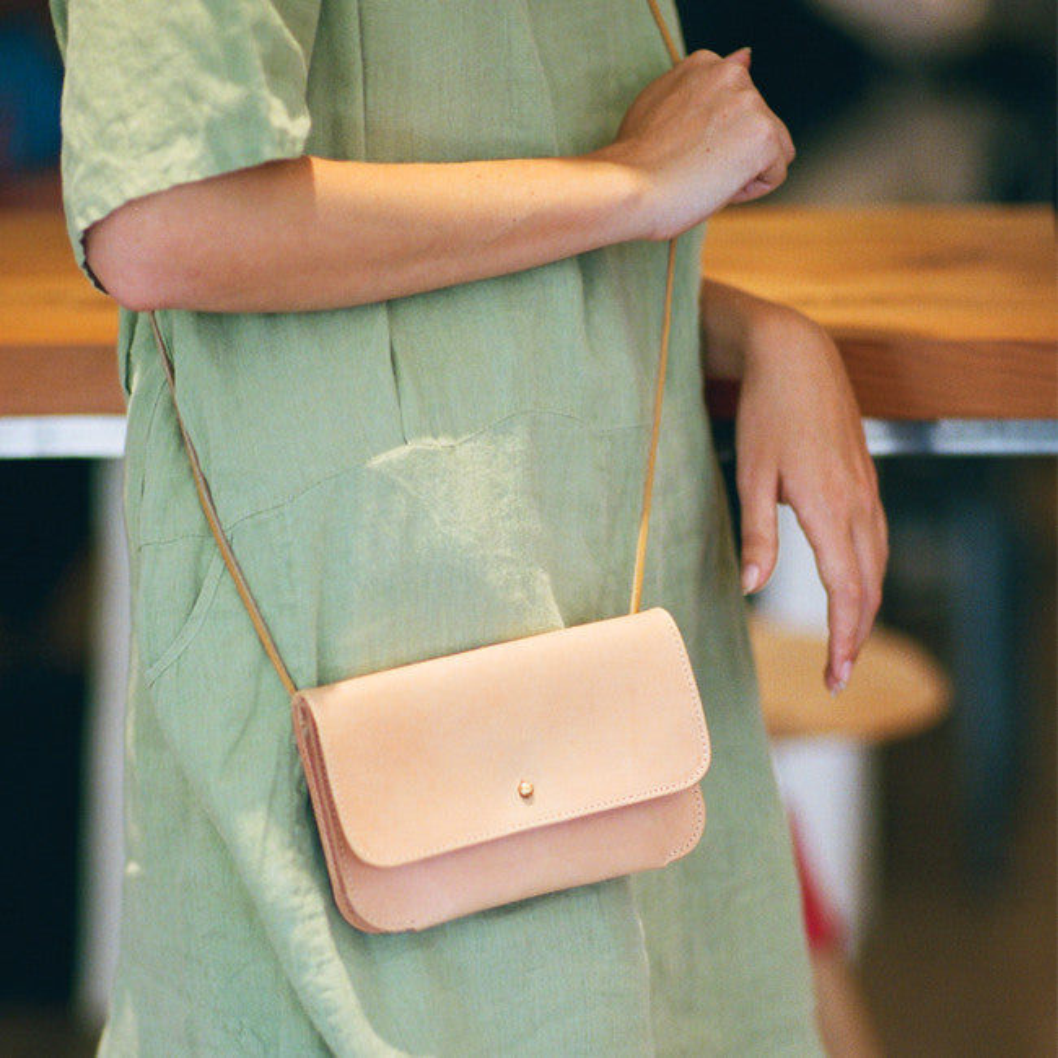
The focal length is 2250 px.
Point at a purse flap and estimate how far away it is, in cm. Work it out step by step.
Position in the image: (508, 736)
Endpoints: (306, 769), (697, 694)
Size in pixels = √((697 − 306)² + (769 − 694)²) = 398 px
Physical size ≈ 19.0 cm
Depth = focal length × physical size / size in pixels = 2250 × 19.0 / 398 = 107.4 cm
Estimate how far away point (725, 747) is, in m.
1.268
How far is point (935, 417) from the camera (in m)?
1.325
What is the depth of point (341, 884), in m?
1.045
